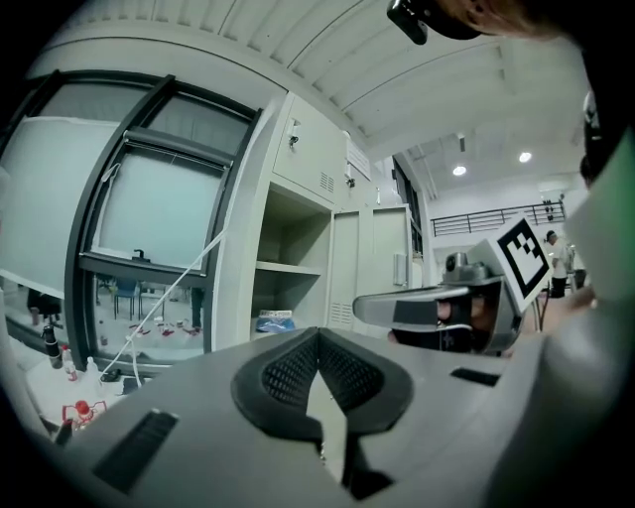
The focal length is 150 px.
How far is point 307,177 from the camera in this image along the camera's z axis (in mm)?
457

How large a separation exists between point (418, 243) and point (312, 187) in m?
5.576

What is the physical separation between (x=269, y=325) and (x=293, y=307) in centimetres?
22.9

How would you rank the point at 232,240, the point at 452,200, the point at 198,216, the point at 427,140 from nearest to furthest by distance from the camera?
the point at 232,240, the point at 198,216, the point at 427,140, the point at 452,200

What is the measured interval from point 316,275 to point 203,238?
2.632ft

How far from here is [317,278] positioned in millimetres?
561

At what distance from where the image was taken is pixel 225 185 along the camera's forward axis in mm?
903

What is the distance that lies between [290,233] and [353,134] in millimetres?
1508

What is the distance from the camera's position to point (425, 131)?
1.116m

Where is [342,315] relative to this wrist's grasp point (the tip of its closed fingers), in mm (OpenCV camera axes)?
(72, 142, 346)

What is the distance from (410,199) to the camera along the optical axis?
4.750 meters

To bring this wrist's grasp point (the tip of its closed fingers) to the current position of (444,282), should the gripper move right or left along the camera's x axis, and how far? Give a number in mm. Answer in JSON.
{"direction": "right", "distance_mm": 141}

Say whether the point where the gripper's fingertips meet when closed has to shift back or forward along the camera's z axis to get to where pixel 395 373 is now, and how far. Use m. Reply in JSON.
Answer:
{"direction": "back", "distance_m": 0.062}

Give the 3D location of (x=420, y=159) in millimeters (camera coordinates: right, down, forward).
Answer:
(3394, -3155, 3907)

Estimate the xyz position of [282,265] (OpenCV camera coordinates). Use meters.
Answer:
(-0.106, 0.034, 0.440)

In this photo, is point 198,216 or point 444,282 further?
point 198,216

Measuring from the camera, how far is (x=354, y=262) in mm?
465

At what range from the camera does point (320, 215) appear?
0.597 metres

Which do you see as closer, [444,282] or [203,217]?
[444,282]

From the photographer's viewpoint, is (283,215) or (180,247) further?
(180,247)

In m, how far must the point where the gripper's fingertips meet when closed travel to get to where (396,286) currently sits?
0.367

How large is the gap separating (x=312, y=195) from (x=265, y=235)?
405 millimetres

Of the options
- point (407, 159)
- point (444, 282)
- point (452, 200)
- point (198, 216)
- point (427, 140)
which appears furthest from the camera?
point (452, 200)

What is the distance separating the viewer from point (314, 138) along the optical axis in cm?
49.3

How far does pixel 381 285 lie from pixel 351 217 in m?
0.242

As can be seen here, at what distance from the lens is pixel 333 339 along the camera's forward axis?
8.9 cm

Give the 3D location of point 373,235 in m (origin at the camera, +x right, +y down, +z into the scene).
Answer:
(0.176, -0.059, 0.455)
